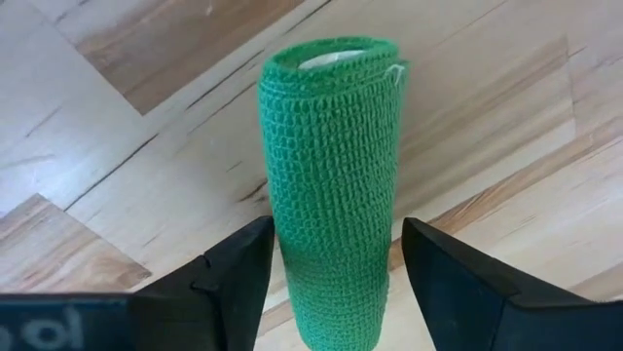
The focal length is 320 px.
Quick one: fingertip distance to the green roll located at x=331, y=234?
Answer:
0.9 inches
